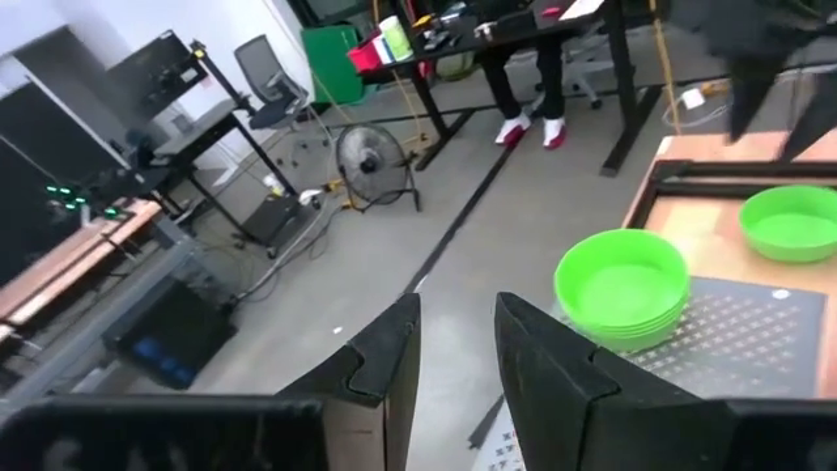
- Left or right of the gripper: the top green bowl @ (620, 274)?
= right
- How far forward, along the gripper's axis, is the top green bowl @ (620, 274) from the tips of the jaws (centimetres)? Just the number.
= 32.4
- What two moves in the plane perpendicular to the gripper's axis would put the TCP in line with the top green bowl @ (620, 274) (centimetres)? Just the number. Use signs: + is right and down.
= [20.5, 13.6]
